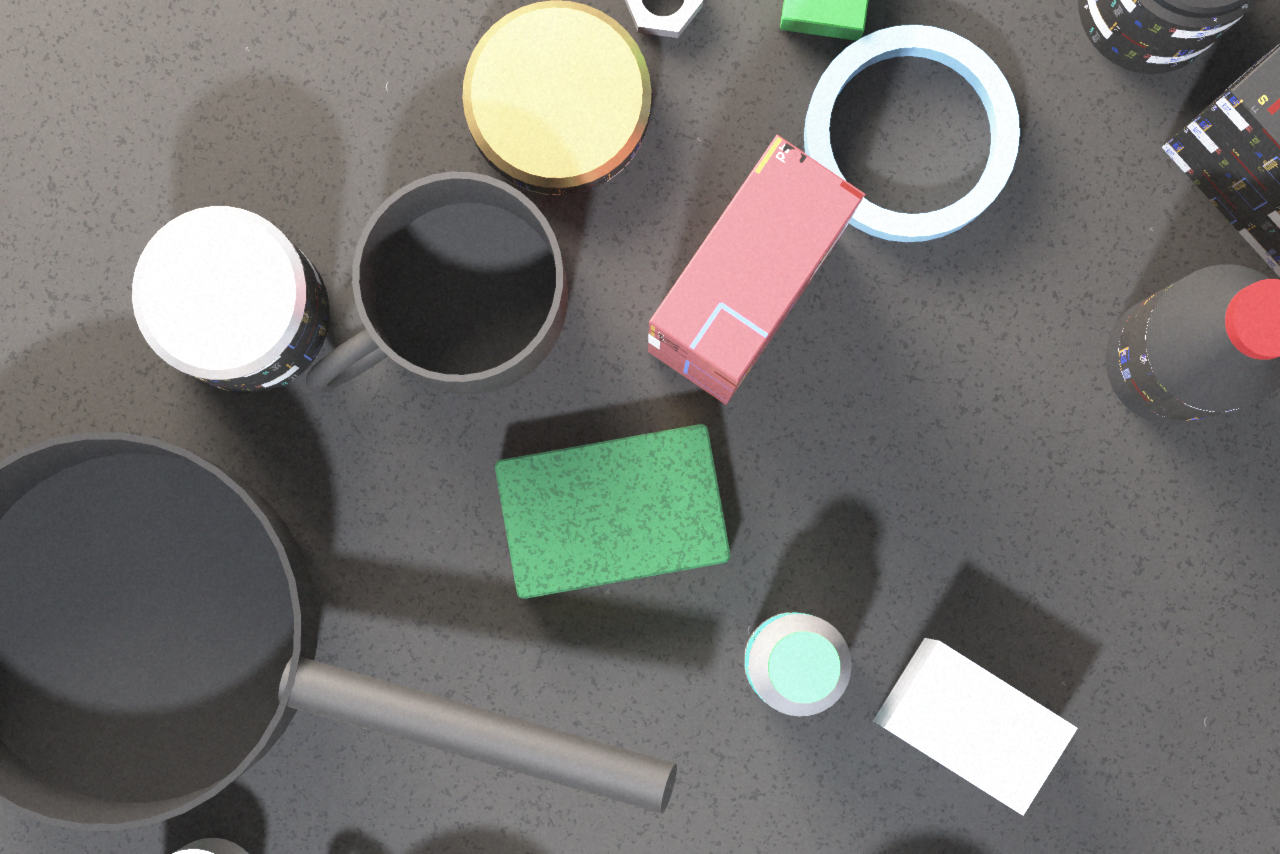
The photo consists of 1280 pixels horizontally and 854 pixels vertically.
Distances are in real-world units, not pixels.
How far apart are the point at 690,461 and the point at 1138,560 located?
21.2 cm

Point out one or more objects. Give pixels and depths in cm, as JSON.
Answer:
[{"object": "bottle", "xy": [797, 663], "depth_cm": 132.4}, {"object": "block", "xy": [975, 724], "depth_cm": 136.4}]

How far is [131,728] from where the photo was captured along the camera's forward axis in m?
1.43

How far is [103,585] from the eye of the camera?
1.43m

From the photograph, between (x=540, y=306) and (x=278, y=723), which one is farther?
(x=540, y=306)

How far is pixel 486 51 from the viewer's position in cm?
141.1

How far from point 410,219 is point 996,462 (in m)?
0.29

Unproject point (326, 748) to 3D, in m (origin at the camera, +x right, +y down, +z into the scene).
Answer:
(-0.143, 0.146, 1.431)

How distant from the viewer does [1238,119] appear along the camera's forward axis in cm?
129.8

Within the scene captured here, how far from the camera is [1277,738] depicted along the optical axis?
1.43 m

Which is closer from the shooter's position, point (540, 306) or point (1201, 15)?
point (1201, 15)

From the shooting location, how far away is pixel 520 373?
1406 millimetres

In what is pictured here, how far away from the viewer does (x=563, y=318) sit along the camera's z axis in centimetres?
142.2

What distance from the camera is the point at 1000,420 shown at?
4.719 feet

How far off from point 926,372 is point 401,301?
0.795 ft

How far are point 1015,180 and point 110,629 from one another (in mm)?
462

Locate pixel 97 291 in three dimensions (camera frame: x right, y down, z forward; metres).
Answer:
(-0.249, -0.062, 1.441)
